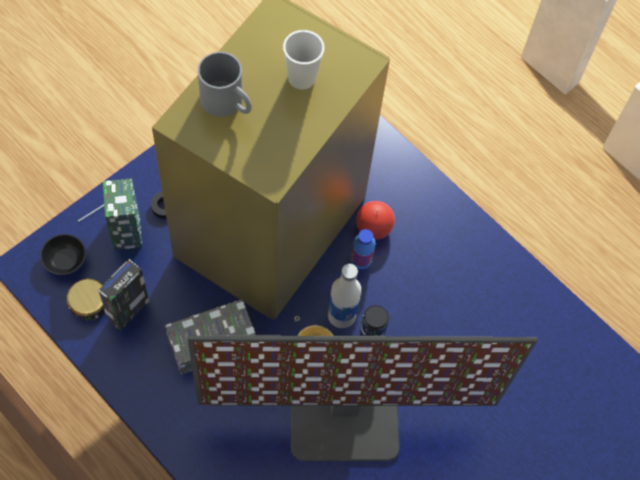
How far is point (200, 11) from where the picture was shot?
363.5 cm

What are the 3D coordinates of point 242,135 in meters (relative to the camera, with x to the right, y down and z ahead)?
(-0.136, -0.183, 1.956)

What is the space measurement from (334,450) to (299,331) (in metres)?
0.270

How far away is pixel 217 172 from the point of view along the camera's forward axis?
76.41 inches

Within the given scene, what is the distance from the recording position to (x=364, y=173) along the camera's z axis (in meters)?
2.380

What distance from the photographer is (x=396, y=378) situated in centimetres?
204.3

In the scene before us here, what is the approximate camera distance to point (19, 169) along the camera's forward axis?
10.988 feet

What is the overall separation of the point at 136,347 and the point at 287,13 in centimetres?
77.0

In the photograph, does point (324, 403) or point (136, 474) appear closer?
point (324, 403)

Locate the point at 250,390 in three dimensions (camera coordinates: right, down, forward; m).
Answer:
(-0.130, 0.282, 2.094)

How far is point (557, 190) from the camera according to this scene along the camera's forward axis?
3.407m

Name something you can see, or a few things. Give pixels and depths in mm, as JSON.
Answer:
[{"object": "bottle", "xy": [363, 250], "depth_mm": 2365}]

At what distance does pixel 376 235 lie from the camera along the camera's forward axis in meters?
2.430

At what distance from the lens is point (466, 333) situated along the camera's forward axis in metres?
2.390

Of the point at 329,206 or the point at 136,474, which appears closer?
the point at 329,206

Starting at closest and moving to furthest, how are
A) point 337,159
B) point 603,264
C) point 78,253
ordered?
point 337,159 → point 78,253 → point 603,264

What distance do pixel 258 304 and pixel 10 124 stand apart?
142.5 cm

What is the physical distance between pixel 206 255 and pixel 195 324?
144 mm
